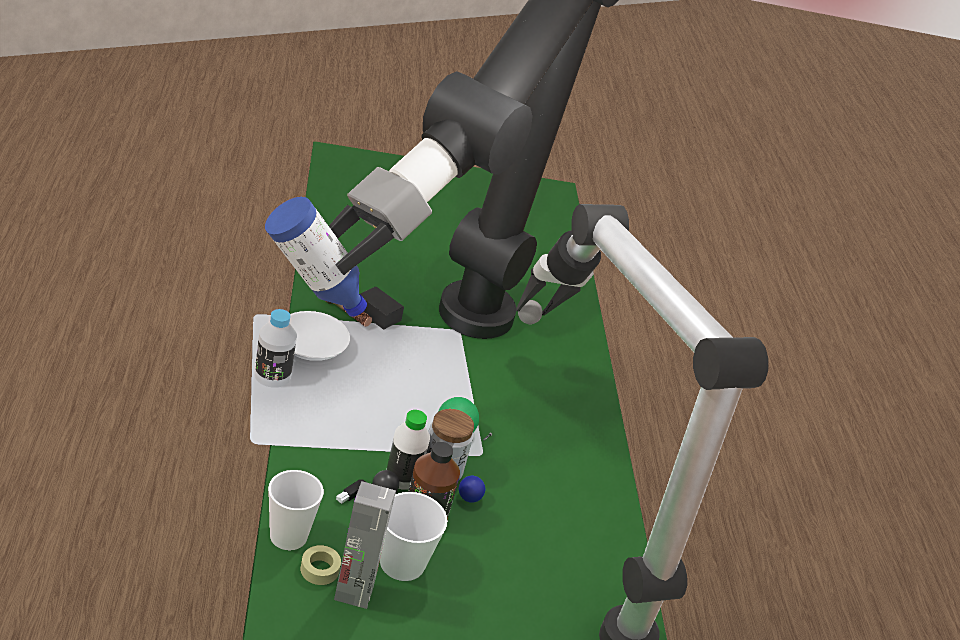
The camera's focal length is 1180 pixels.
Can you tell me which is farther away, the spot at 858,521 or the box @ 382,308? The spot at 858,521 sits farther back.
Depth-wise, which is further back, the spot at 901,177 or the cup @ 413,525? That's the spot at 901,177.
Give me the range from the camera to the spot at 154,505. Approximately 8.8 ft.
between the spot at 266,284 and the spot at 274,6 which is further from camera The farther one is the spot at 274,6.
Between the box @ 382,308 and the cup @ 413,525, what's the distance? My estimate is 1.6 ft.
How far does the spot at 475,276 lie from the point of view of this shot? Approximately 6.7 ft.
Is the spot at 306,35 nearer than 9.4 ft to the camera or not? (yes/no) No.
